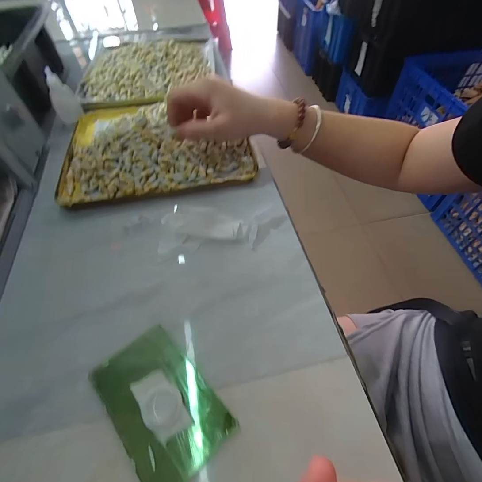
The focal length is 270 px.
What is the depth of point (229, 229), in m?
0.286
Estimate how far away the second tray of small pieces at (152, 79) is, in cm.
50.7
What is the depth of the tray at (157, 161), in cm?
37.4
